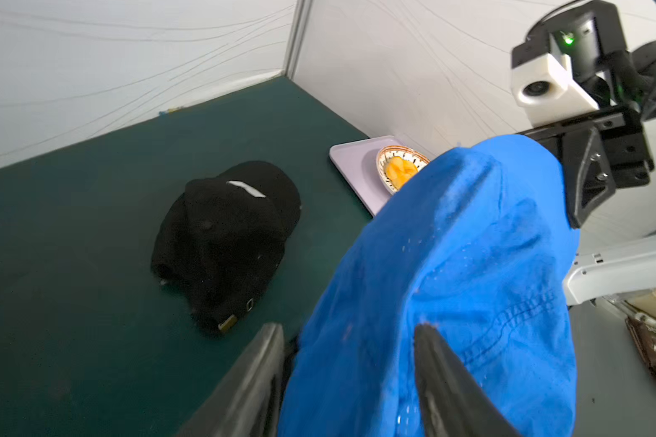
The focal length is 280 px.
For the fingers to line up with the black cap, the hand should shift 15.8 cm left.
Moving straight along its axis, the tool tip reaches the level of the black cap after 24.1 cm.
